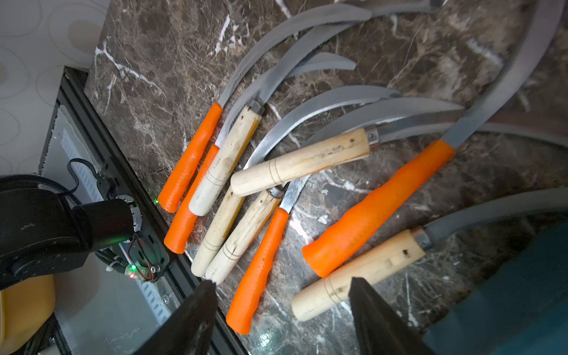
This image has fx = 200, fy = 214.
Which is further off, the spot at pixel <432, 281> or the spot at pixel <149, 230>? Answer: spot at pixel <149, 230>
From this vantage point, how far off is the spot at pixel <330, 288>? Give it in cm. Answer: 18
Quick one: the spot at pixel <82, 187> or the spot at pixel <484, 100>, which is farther out from the camera? Answer: spot at pixel <82, 187>
From where this photo was taken, how far away is the spot at pixel <256, 284>? Give it in cm. Answer: 22
Give me the range from the camera to the spot at pixel <151, 258>. Give it in cm. Answer: 30
Determine the distance from the spot at pixel <330, 288> to the spot at pixel <256, 284>. Give it in cm. Answer: 8
